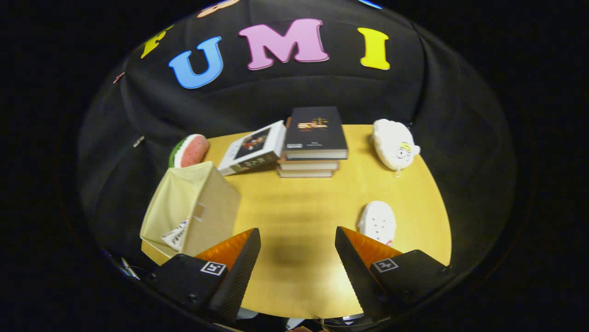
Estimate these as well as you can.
Q1. closer one? the spot at x=363, y=253 / the spot at x=294, y=110
A1. the spot at x=363, y=253

Q2. Distance of the spot at x=180, y=176 from camera < 20 cm? (Y/N)
A2. N

Q3. Which is nearer in depth, the spot at x=393, y=180 or the spot at x=199, y=167?
A3. the spot at x=199, y=167

Q4. Find the depth of the spot at x=242, y=204. Give it in centimeters.
A4. approximately 43.9 cm

Q5. Camera distance of the spot at x=244, y=161 in centimeters?
A5. approximately 44.2 cm

Q6. Find the distance between the spot at x=294, y=110 and the spot at x=242, y=204. Give it in centimeters.
A6. approximately 44.7 cm

